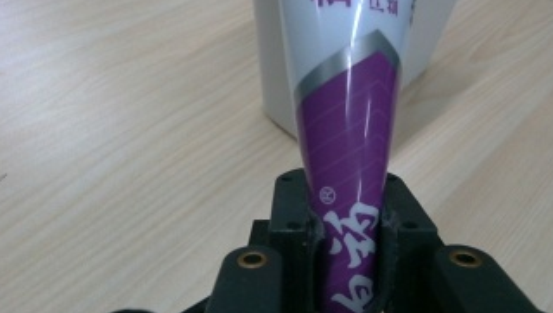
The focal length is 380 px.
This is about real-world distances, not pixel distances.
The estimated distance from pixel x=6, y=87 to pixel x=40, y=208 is 0.118 m.
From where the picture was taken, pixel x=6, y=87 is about 0.297 m away.
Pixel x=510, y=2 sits 0.365 m from the camera.
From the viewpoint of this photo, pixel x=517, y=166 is 0.249 m away.
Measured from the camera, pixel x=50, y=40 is 0.329 m away.
